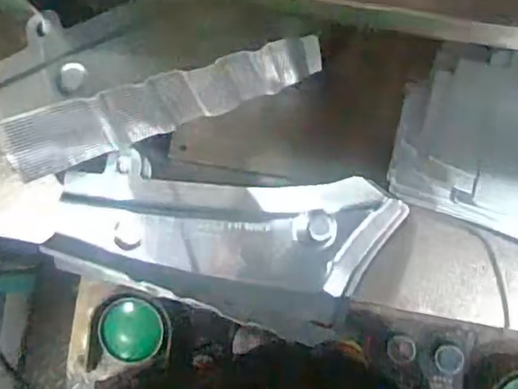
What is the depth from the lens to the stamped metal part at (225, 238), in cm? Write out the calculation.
Edge pixels: (65, 173), (369, 266)
Real size across the view ≈ 30.1 cm
Apparent size = √((369 - 65)² + (266 - 173)²) = 318 px
Focal length ≈ 630 px
Distance from the camera = focal length × real size / apparent size = 630 × 30.1 / 318 = 59.6 cm
